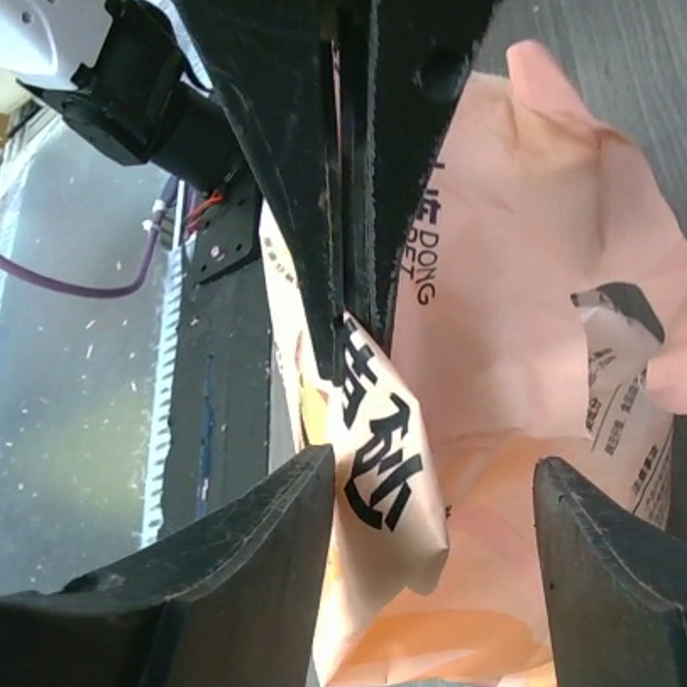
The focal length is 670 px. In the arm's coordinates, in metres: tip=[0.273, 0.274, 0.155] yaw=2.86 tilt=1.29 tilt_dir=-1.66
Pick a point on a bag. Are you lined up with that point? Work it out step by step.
Bag: pixel (560, 325)
Where the gripper would land, going straight down: (431, 465)
Gap right in the picture ≈ 0.022 m
Gap up in the picture ≈ 0.041 m
Picture right, in the arm's axes = (cos(yaw), sin(yaw)) = (cos(2.86), sin(2.86)) = (-0.961, 0.278)
Picture up, in the arm's axes = (-sin(yaw), cos(yaw)) = (-0.278, -0.961)
Move = gap right · picture right + gap up · picture up = 0.022 · (-0.961, 0.278) + 0.041 · (-0.278, -0.961) = (-0.033, -0.033) m
Goal = tip + move = (0.273, 0.274) + (-0.033, -0.033) = (0.240, 0.241) m
Distance to move = √((-0.033)² + (-0.033)²) = 0.047 m
Lined up (within 0.02 m)? 0.047 ≥ 0.02, so no
